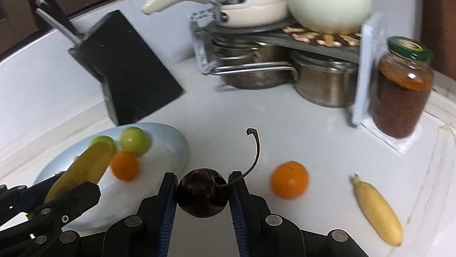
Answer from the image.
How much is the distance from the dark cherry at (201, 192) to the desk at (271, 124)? 29.2 cm.
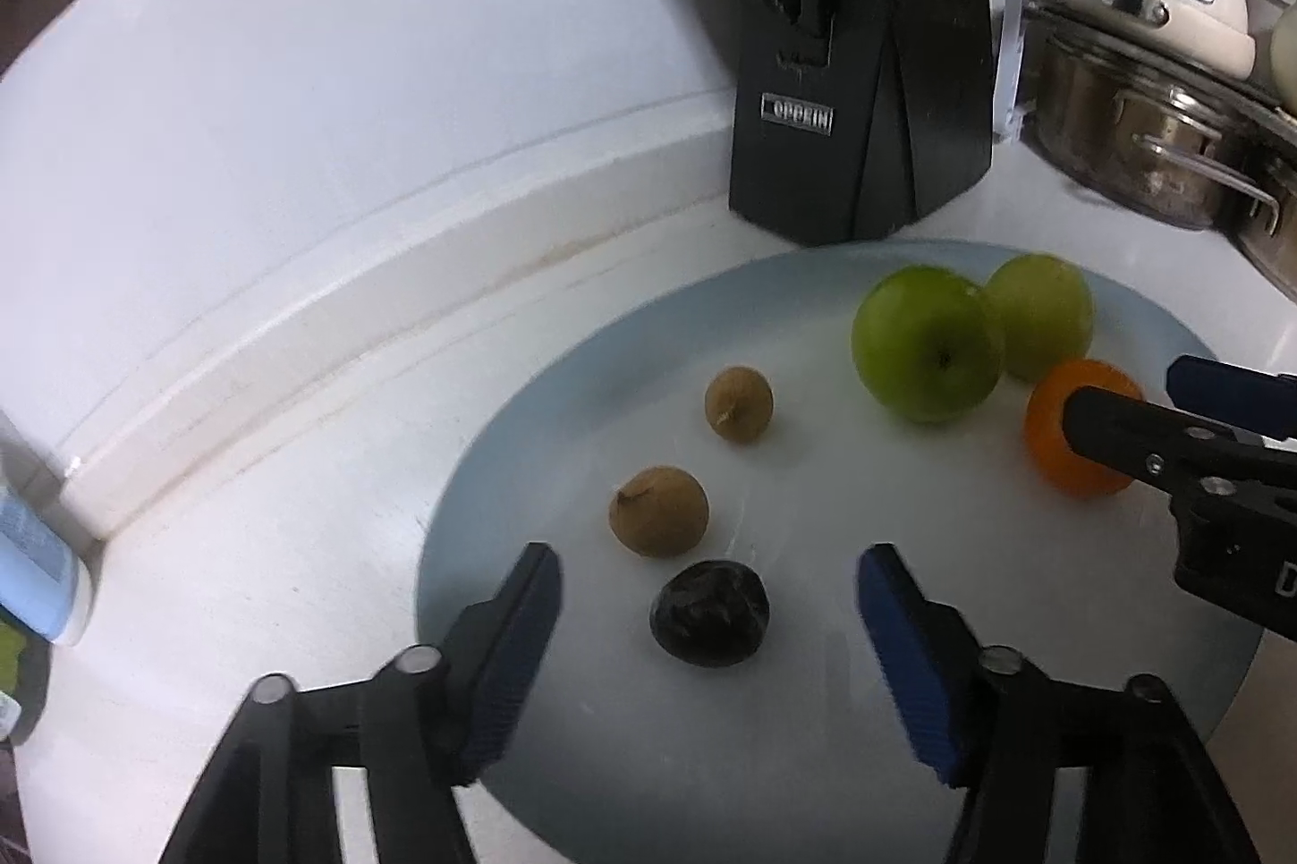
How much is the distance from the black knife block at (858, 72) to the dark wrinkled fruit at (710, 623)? 21.5 cm.
